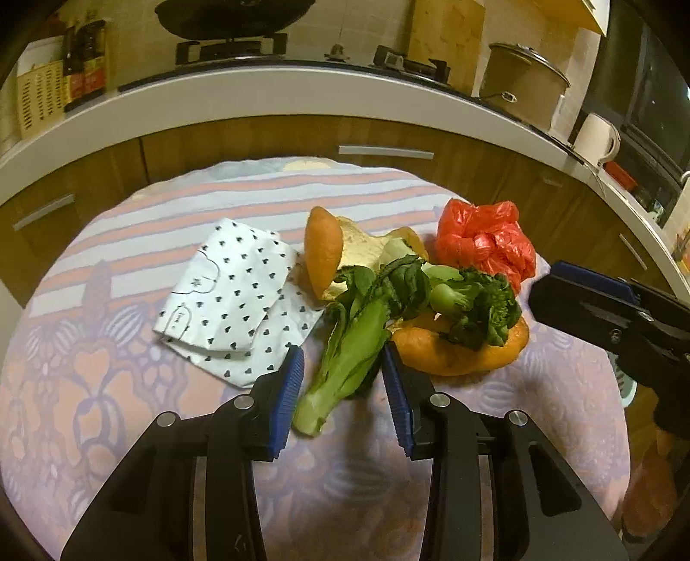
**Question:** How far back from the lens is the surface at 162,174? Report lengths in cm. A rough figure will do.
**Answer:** Close to 23 cm.

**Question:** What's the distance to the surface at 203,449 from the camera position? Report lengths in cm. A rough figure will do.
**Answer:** It's about 6 cm away.

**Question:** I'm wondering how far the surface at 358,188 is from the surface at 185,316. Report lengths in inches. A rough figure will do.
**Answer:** About 7 in.

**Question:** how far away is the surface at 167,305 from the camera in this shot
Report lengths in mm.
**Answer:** I'd say 117 mm.

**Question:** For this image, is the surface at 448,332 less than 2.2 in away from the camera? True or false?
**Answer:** False.

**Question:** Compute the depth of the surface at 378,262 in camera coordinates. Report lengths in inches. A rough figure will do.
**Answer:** 6 in, roughly.

